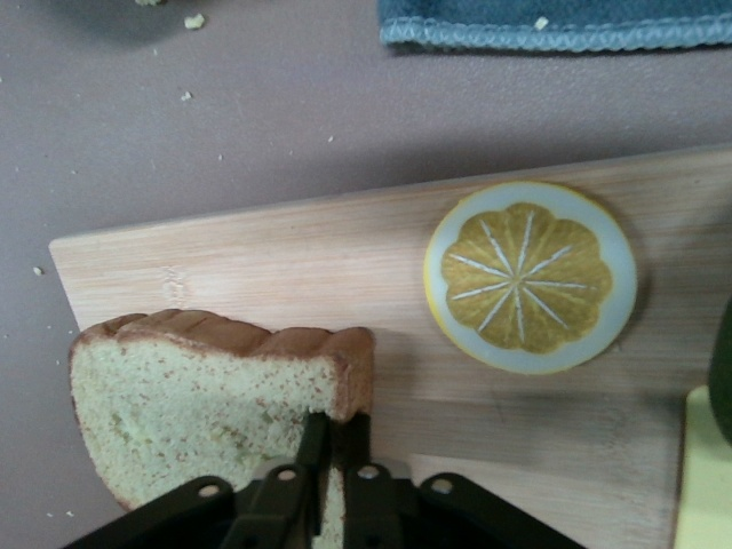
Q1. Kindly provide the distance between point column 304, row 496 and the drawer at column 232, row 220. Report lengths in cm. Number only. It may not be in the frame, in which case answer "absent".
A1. absent

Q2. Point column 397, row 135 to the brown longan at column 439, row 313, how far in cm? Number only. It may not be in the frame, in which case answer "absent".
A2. absent

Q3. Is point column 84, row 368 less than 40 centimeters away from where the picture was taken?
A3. yes

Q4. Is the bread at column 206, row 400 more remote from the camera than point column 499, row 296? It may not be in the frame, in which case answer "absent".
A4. yes

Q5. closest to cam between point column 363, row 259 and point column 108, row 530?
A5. point column 108, row 530

